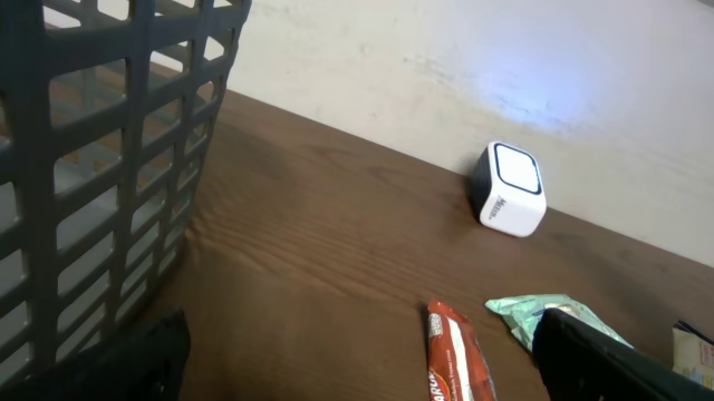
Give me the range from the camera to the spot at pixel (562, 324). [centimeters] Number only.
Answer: 8.4
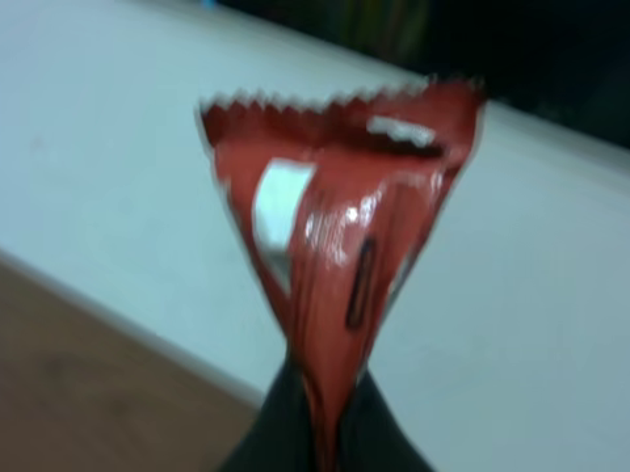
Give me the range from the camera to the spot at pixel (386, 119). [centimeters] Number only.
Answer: 8.4
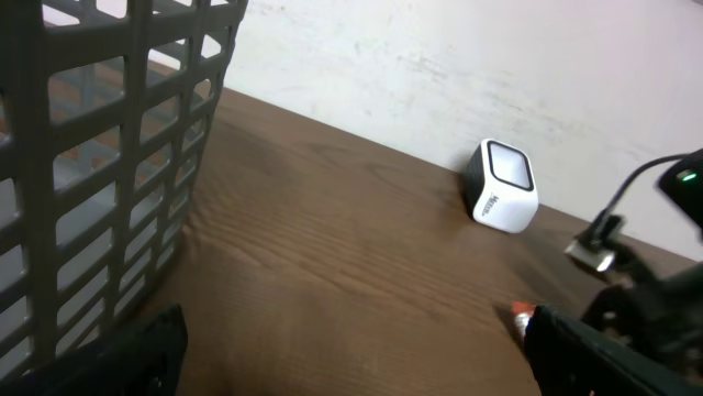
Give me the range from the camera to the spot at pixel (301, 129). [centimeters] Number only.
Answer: 55.3
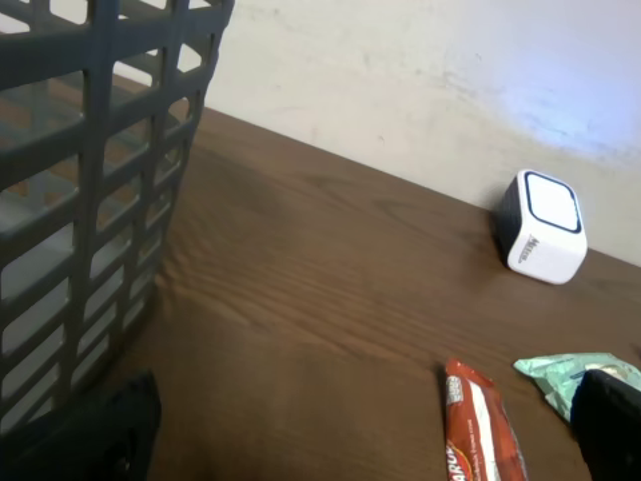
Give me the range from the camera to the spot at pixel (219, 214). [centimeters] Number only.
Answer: 41.4
